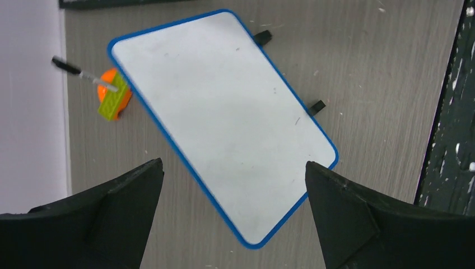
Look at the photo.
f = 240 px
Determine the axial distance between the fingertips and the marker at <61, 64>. The marker at <61, 64> is 213mm ahead.
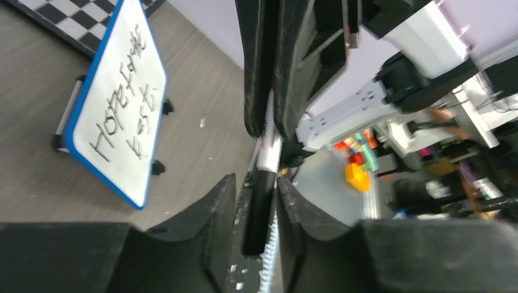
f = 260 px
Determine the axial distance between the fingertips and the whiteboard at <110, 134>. The whiteboard at <110, 134> is 139mm ahead.
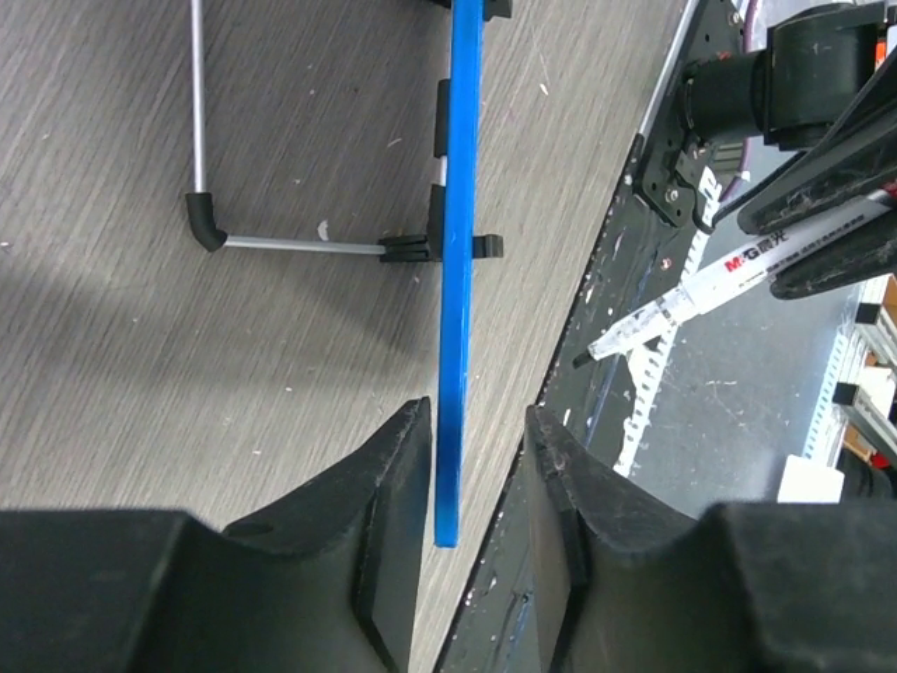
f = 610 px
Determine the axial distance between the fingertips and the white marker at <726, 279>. The white marker at <726, 279> is 22mm ahead.
